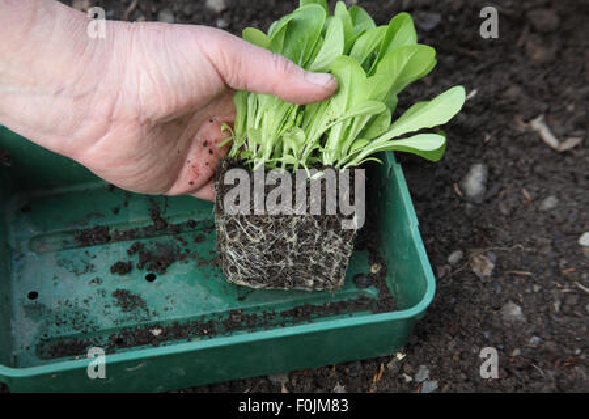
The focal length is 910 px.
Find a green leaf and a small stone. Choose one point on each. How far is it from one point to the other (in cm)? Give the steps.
Green leaf: at (406, 145), depth ≈ 42.6 cm
Small stone: at (475, 182), depth ≈ 49.2 cm
Difference across the image ≈ 4.8 cm
Depth difference = 49.2 - 42.6 = 6.6 cm
Distance = √(difference across the image² + depth difference²) = √(4.8² + 6.6²) = 8.2 cm
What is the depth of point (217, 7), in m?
0.536
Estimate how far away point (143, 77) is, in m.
0.429
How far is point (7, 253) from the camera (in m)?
0.482
